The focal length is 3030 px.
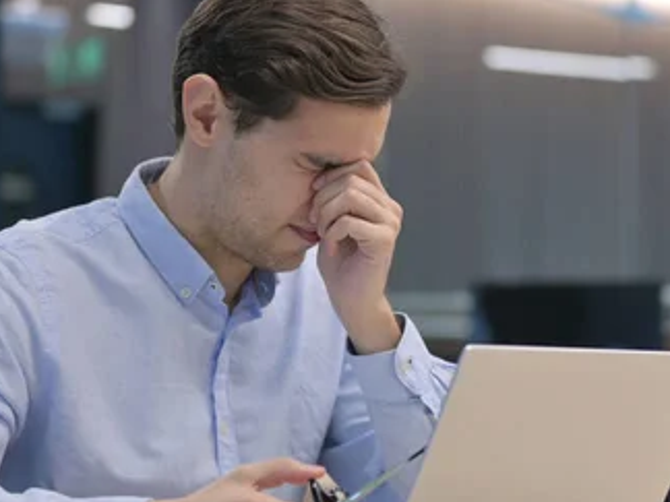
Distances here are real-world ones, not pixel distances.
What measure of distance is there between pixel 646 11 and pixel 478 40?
0.86 meters

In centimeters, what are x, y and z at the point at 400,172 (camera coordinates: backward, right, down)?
(-1328, 29, -34)

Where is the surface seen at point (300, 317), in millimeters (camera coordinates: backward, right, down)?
(-3498, -39, 76)

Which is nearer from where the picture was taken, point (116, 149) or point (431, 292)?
point (116, 149)

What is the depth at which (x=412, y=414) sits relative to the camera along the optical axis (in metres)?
3.30

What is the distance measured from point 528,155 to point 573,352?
11263 millimetres

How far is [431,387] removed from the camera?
335cm

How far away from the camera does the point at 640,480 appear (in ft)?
9.18

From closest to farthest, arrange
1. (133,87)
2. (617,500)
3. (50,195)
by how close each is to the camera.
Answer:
(617,500)
(133,87)
(50,195)

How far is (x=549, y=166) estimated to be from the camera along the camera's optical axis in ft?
45.5

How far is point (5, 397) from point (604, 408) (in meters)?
0.67

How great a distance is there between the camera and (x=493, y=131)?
45.0 ft

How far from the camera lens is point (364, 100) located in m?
3.15

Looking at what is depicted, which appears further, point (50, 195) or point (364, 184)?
point (50, 195)

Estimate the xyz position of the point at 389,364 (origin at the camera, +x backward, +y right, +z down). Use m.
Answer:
(-3.31, 0.06, 0.12)

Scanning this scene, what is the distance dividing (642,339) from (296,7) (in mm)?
5317

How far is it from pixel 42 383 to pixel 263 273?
1.25 ft

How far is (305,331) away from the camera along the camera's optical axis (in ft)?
11.4

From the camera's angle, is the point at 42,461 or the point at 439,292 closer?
the point at 42,461

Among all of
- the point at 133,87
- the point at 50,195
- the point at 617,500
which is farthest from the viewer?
the point at 50,195

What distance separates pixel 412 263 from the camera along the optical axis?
1340 cm

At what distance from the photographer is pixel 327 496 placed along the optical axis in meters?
3.07

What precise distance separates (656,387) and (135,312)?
73 cm
